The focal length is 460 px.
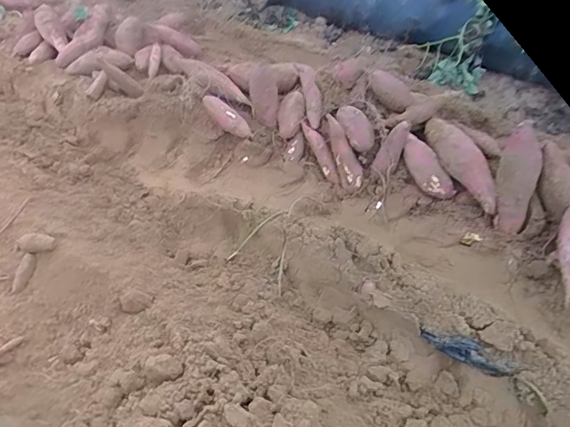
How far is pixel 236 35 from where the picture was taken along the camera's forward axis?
2076mm

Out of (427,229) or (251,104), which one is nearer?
(427,229)

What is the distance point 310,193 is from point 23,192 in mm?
808

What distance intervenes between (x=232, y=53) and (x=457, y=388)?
4.472ft

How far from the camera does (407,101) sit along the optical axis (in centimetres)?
118.2

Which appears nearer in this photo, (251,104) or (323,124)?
(323,124)

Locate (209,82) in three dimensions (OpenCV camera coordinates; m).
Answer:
(-0.234, -0.405, 1.421)

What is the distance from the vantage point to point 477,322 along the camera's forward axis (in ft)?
2.749

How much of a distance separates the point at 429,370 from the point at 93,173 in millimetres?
1038

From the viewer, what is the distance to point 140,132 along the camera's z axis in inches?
57.70

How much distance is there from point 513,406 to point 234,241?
69.1cm

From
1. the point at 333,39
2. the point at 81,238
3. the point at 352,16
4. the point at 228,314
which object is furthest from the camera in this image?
the point at 333,39

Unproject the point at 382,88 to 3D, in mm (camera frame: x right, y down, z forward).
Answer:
(252, -322, 1186)

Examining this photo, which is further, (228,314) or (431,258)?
(431,258)

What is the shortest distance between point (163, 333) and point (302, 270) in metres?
0.350

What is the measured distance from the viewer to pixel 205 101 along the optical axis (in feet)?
4.558

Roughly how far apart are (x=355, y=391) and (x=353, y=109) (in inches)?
27.28

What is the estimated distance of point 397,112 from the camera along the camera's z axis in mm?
1206

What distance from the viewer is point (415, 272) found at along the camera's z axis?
0.924 meters

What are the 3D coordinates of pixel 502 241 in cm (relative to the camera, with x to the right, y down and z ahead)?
(47.7, 6.0, 100.4)

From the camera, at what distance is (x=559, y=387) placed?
780mm

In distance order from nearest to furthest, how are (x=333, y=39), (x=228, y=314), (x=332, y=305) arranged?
(x=228, y=314) → (x=332, y=305) → (x=333, y=39)

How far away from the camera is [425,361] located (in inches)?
34.98
